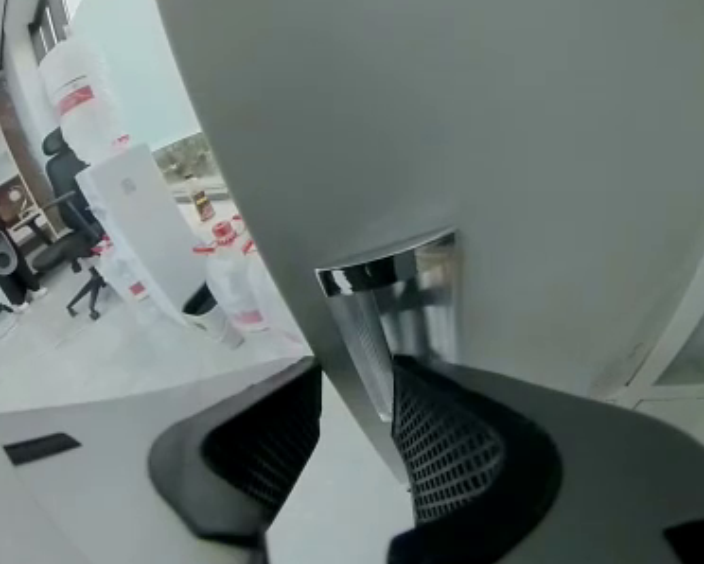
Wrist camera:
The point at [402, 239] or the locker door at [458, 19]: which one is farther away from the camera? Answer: the point at [402, 239]
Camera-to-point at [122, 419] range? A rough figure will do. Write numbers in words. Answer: one hundred two centimetres
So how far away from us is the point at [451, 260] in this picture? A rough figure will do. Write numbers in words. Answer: nine centimetres
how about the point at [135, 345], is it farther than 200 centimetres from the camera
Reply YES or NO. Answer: NO
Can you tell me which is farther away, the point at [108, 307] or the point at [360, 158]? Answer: the point at [108, 307]
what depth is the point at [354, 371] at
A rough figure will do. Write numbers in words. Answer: eleven centimetres
